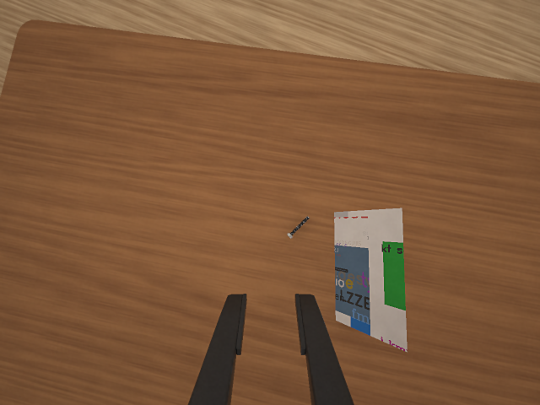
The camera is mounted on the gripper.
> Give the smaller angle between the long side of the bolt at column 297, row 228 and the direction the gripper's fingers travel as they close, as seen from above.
approx. 45°
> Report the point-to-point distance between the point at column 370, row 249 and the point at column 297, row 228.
approx. 2 inches
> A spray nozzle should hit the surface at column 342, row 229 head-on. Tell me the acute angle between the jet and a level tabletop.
approx. 33°
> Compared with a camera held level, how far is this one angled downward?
approx. 83°
